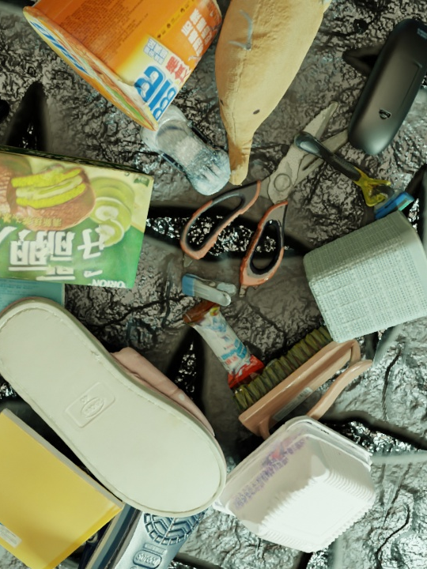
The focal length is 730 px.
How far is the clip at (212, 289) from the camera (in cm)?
75.0
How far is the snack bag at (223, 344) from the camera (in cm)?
76.8
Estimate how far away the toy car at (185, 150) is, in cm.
71.2
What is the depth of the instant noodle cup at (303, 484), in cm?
75.5
